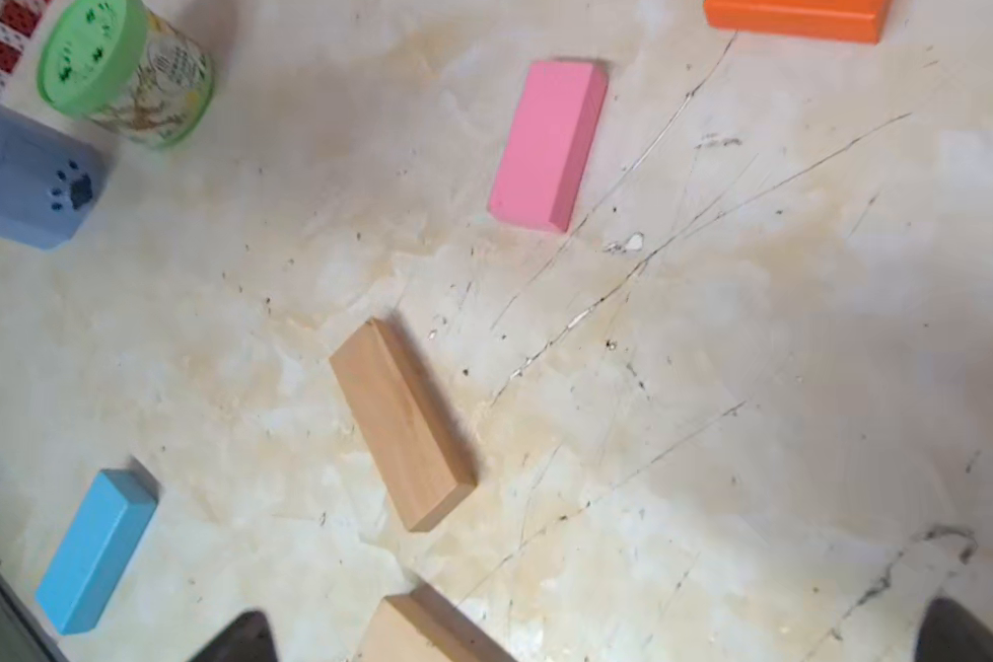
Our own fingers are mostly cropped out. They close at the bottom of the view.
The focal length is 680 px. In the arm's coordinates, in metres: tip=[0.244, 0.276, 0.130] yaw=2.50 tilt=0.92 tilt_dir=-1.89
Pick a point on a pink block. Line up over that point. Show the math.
Pink block: pixel (532, 200)
Going straight down, the gripper lands at: (747, 614)
Offset right in the image ≈ -0.066 m
Offset up in the image ≈ 0.130 m
Image right, in the arm's axes = (cos(yaw), sin(yaw)) = (cos(2.50), sin(2.50)) = (-0.801, 0.598)
Image up, in the arm's axes = (-sin(yaw), cos(yaw)) = (-0.598, -0.801)
Move = offset right × image right + offset up × image up = -0.066 × (-0.801, 0.598) + 0.130 × (-0.598, -0.801) = (-0.025, -0.144) m
New position = tip + move = (0.244, 0.276) + (-0.025, -0.144) = (0.219, 0.132) m
Length of the move = √((-0.025)² + (-0.144)²) = 0.146 m
Lined up before moving (within 0.02 m)? 0.146 ≥ 0.02, so no
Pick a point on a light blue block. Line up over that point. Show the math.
Light blue block: pixel (113, 517)
Going straight down, the gripper lands at: (747, 614)
Offset right in the image ≈ -0.267 m
Offset up in the image ≈ 0.028 m
Image right, in the arm's axes = (cos(yaw), sin(yaw)) = (cos(2.50), sin(2.50)) = (-0.801, 0.598)
Image up, in the arm's axes = (-sin(yaw), cos(yaw)) = (-0.598, -0.801)
Move = offset right × image right + offset up × image up = -0.267 × (-0.801, 0.598) + 0.028 × (-0.598, -0.801) = (0.197, -0.182) m
New position = tip + move = (0.244, 0.276) + (0.197, -0.182) = (0.441, 0.094) m
Length of the move = √(0.197² + (-0.182)²) = 0.268 m
Lined up before moving (within 0.02 m)? 0.268 ≥ 0.02, so no
